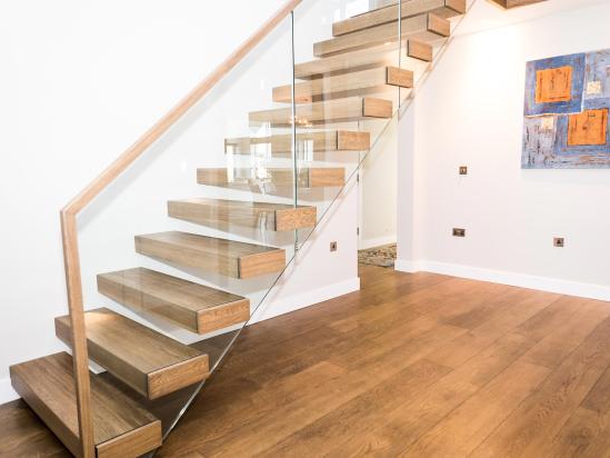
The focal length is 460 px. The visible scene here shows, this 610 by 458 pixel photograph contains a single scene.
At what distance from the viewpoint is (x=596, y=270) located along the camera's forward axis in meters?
4.02

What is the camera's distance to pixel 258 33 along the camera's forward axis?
2.42 metres

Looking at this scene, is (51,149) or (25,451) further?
(51,149)

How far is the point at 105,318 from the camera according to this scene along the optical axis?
2078mm

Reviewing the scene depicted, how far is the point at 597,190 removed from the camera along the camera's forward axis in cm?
394

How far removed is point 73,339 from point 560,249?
410 cm

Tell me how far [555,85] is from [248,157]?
313cm

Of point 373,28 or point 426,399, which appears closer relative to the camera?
point 426,399

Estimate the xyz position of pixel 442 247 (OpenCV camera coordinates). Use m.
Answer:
(1.55, 0.21, 5.08)

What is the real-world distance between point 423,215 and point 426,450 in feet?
11.6

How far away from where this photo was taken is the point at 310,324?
3.54m

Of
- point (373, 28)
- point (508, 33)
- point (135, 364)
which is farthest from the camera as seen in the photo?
point (508, 33)

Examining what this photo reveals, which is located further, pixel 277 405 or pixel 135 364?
pixel 277 405

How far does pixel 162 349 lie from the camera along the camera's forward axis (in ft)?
6.87

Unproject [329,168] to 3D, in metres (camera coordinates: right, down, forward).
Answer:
(0.15, -0.38, 2.82)

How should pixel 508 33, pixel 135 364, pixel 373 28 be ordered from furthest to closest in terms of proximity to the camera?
pixel 508 33
pixel 373 28
pixel 135 364

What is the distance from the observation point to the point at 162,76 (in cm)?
290

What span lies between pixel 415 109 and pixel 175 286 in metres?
3.64

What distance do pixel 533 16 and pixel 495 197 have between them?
1.70m

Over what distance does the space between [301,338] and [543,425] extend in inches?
63.8

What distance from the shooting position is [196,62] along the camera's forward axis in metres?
3.06

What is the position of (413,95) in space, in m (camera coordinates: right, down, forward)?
(1.19, -1.47, 4.95)

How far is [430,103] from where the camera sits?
4980mm
